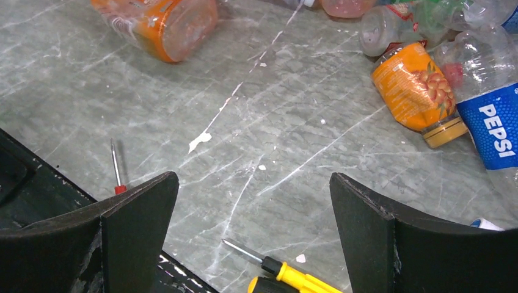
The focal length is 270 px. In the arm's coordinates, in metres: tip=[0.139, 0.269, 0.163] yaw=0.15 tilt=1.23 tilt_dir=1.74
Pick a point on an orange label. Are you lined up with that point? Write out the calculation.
Orange label: at (410, 82)
Spot straight below the gripper: (266, 211)
Offset right in the image ≈ 0.158 m
Offset up in the image ≈ 0.127 m
Image right, in the arm's axes = (cos(yaw), sin(yaw)) = (cos(0.15), sin(0.15)) = (0.989, 0.149)
Image up, in the arm's axes = (-sin(yaw), cos(yaw)) = (-0.149, 0.989)
Move = offset right × image right + offset up × image up = 0.158 × (0.989, 0.149) + 0.127 × (-0.149, 0.989) = (0.137, 0.149) m
New position = tip + move = (0.139, 0.269) + (0.137, 0.149) = (0.276, 0.418) m
Length of the move = √(0.137² + 0.149²) = 0.202 m
Lined up (within 0.02 m)? 0.202 ≥ 0.02, so no
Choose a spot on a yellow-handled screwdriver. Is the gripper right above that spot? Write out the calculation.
Yellow-handled screwdriver: at (301, 281)
Spot straight below the gripper: (266, 211)
Offset right in the image ≈ 0.034 m
Offset up in the image ≈ -0.068 m
Image right, in the arm's axes = (cos(yaw), sin(yaw)) = (cos(0.15), sin(0.15)) = (0.989, 0.149)
Image up, in the arm's axes = (-sin(yaw), cos(yaw)) = (-0.149, 0.989)
Move = offset right × image right + offset up × image up = 0.034 × (0.989, 0.149) + (-0.068) × (-0.149, 0.989) = (0.044, -0.062) m
New position = tip + move = (0.139, 0.269) + (0.044, -0.062) = (0.183, 0.207) m
Length of the move = √(0.044² + (-0.062)²) = 0.076 m
Lined up (within 0.02 m)? 0.076 ≥ 0.02, so no
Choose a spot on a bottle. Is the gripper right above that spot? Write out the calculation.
Bottle: at (164, 25)
Spot straight below the gripper: (266, 211)
Offset right in the image ≈ -0.112 m
Offset up in the image ≈ 0.198 m
Image right, in the arm's axes = (cos(yaw), sin(yaw)) = (cos(0.15), sin(0.15)) = (0.989, 0.149)
Image up, in the arm's axes = (-sin(yaw), cos(yaw)) = (-0.149, 0.989)
Move = offset right × image right + offset up × image up = -0.112 × (0.989, 0.149) + 0.198 × (-0.149, 0.989) = (-0.140, 0.179) m
New position = tip + move = (0.139, 0.269) + (-0.140, 0.179) = (-0.001, 0.448) m
Length of the move = √((-0.140)² + 0.179²) = 0.227 m
Lined up (within 0.02 m)? 0.227 ≥ 0.02, so no
